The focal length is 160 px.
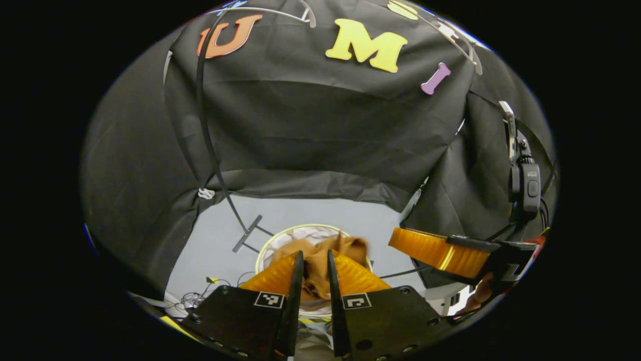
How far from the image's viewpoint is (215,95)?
1.597ft

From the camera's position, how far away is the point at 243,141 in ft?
2.406

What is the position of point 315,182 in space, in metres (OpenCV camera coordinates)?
(-0.055, -0.009, 1.042)

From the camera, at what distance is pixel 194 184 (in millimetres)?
776

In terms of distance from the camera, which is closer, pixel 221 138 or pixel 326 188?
pixel 221 138

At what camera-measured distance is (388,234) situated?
3.537ft

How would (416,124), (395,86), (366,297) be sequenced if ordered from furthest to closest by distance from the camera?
(416,124) → (395,86) → (366,297)

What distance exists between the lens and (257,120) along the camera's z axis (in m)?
0.645

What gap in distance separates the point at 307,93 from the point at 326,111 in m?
0.130

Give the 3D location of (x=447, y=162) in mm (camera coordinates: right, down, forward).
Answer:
(747, -149, 755)

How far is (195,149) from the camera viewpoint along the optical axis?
65.3cm

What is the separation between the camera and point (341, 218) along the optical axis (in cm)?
111.8

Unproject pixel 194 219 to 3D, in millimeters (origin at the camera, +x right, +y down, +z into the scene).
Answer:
(-899, 282, 823)

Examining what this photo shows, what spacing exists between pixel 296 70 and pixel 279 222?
3.228 ft

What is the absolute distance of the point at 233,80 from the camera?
1.500 ft

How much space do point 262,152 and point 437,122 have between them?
0.982 m

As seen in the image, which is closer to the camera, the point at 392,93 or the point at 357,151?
the point at 392,93

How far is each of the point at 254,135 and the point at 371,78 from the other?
2.021 ft

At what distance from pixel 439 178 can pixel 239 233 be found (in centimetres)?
133.6

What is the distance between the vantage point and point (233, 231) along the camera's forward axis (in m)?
0.889

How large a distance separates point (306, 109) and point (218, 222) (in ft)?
3.140

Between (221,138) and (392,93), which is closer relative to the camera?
(392,93)

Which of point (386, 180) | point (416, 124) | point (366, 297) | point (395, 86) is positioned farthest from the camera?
point (386, 180)
